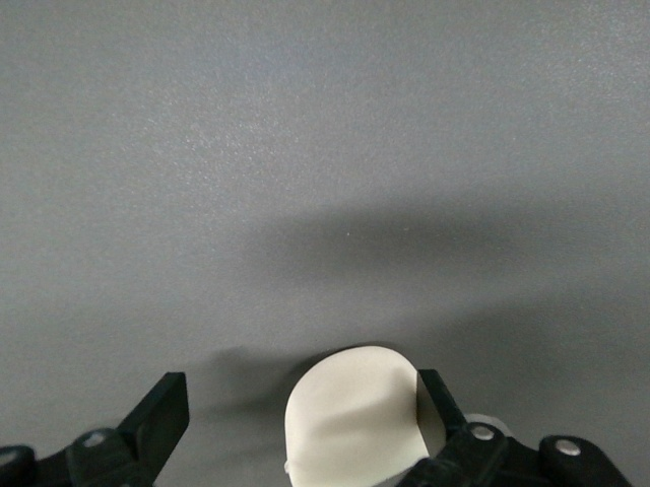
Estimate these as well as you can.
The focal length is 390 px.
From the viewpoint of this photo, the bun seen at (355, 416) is 16.2 cm away.
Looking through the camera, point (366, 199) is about 16.7 cm away.
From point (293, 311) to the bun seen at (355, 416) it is 5.1 cm.
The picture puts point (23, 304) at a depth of 17.8 cm.
